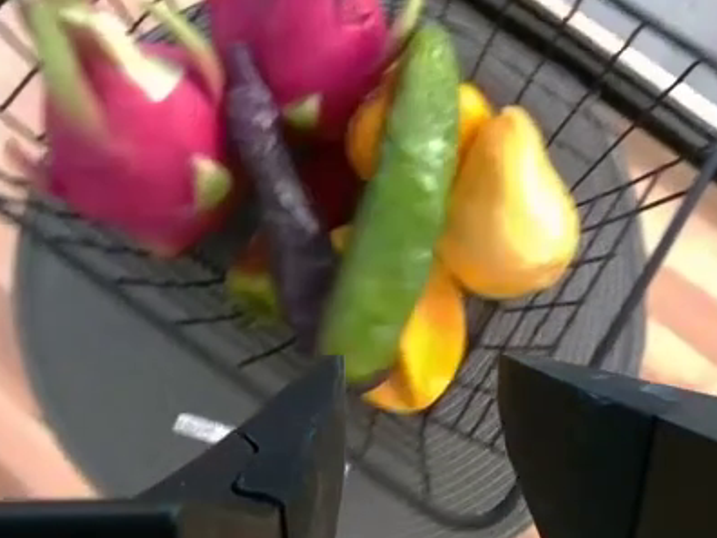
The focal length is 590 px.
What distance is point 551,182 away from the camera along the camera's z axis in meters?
0.28

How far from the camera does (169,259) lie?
0.35m

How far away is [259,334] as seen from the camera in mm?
342

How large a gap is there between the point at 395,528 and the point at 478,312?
131 mm

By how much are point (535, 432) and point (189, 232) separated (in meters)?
0.23

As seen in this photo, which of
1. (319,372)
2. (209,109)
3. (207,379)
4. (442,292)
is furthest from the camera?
(207,379)

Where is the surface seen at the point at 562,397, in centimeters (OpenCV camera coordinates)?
(2.8, 1.8, 8.0)

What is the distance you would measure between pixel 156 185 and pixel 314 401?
0.20 m

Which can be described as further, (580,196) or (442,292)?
(580,196)

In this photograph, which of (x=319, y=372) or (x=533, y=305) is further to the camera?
(x=533, y=305)

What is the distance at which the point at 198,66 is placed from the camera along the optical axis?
25.9 centimetres

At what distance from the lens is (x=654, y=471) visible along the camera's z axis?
0.197 feet

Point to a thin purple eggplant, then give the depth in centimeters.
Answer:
(279, 203), 25.7 centimeters

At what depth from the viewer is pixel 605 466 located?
6.8 centimetres

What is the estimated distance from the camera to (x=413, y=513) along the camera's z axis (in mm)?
326

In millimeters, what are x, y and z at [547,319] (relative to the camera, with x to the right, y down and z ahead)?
(114, 30, 349)

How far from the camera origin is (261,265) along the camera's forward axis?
0.942 ft

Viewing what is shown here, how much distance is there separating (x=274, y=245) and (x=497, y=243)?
10.5cm

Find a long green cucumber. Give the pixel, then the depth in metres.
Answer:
(393, 203), 0.255 metres

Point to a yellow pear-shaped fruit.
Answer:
(509,203)
